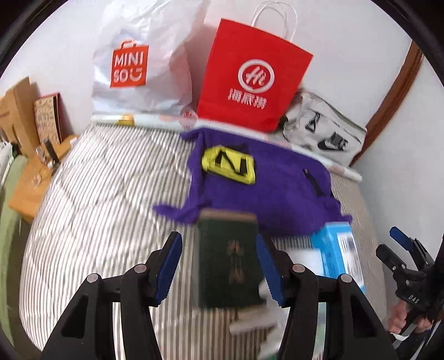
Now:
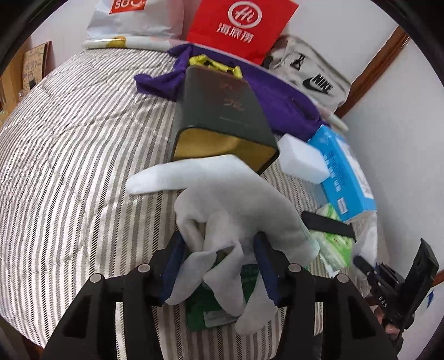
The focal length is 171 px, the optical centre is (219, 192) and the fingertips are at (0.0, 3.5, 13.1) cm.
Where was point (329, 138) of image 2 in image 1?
[330, 240]
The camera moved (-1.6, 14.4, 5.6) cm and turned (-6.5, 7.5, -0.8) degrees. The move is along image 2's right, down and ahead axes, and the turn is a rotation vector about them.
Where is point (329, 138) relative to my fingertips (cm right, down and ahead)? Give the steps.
Match in image 1: (330, 240)
Lens distortion: too large to triangulate
Estimated depth: about 22.2 cm
Right of the camera: about 17.5 cm
Down from the camera: about -8.6 cm
Offset = (right, down, depth) - fingertips = (17.5, -8.6, 22.2) - (0.0, 3.5, 13.1) = (17.5, -12.1, 9.1) cm
Between the fingers? no
